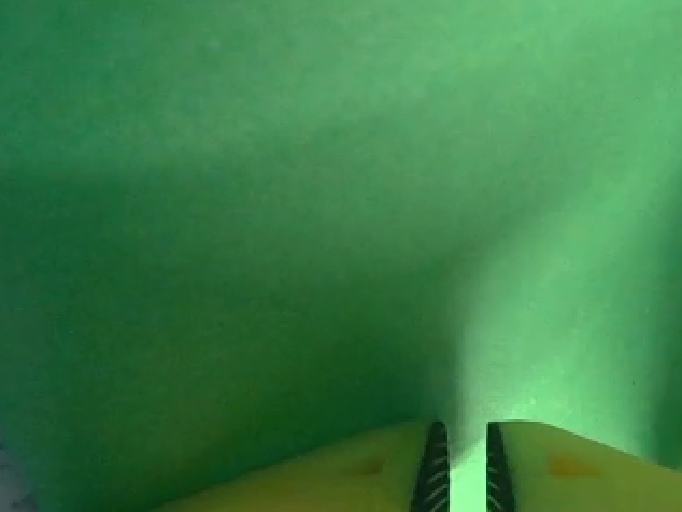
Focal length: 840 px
So how much further back is the spot at <614, 132> than the spot at <57, 287>, then? 2.6 cm
distance from camera to the spot at <24, 420>? 6.7 cm
How far off is the spot at <24, 420> from the spot at <614, 132>? 6.2 cm
Out of the spot at <670, 143> and the spot at <351, 254>, which is closer in? The spot at <351, 254>
Estimate how far from the lens the spot at <485, 371> is. 9.4 cm
How far off is the spot at <485, 371> from the spot at <351, 254>? 2.7 cm
How far into the scene is the spot at <345, 257>, counting from the camera? 7.5 cm
The spot at <57, 287> from the spot at <670, 143>, distance? 6.9 cm
